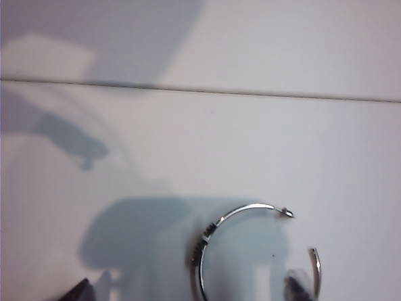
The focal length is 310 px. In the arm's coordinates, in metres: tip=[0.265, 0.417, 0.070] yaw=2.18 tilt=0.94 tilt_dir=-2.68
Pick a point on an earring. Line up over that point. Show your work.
Earring: at (233, 260)
Spot straight below the gripper: (183, 281)
Offset right in the picture ≈ 0.021 m
Offset up in the picture ≈ 0.009 m
Picture right, in the arm's axes = (cos(yaw), sin(yaw)) = (cos(2.18), sin(2.18)) = (-0.572, 0.820)
Picture up, in the arm's axes = (-sin(yaw), cos(yaw)) = (-0.820, -0.572)
Move = offset right × picture right + offset up × picture up = 0.021 × (-0.572, 0.820) + 0.009 × (-0.820, -0.572) = (-0.019, 0.012) m
Goal = tip + move = (0.265, 0.417) + (-0.019, 0.012) = (0.246, 0.429) m
Distance to move = √((-0.019)² + 0.012²) = 0.022 m
Lined up before the move (within 0.02 m)? 0.022 ≥ 0.02, so no
